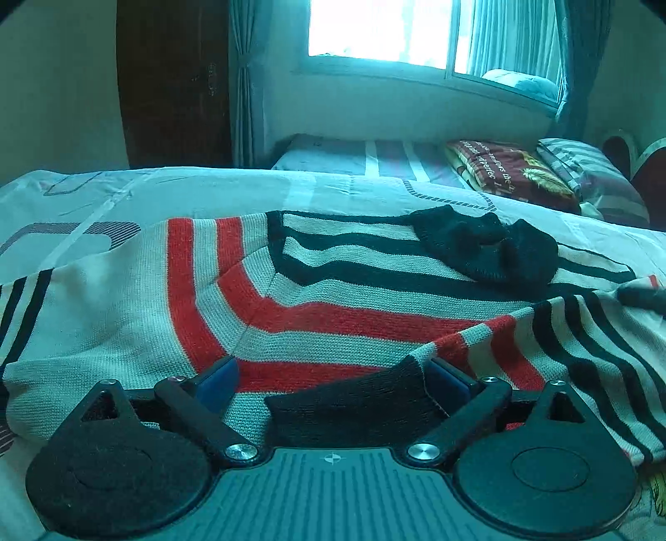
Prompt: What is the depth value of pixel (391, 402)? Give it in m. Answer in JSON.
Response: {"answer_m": 0.128}

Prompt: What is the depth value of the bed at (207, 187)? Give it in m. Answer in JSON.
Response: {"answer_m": 0.301}

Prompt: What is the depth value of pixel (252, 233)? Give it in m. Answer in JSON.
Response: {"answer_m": 0.223}

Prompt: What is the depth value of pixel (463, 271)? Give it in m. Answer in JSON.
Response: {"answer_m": 0.210}

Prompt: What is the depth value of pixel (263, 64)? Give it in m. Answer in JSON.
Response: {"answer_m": 1.303}

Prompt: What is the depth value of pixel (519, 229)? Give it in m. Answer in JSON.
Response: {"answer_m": 0.261}

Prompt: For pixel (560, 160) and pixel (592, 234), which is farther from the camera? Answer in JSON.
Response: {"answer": "pixel (560, 160)"}

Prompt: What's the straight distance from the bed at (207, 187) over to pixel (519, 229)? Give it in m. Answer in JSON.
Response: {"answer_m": 0.323}

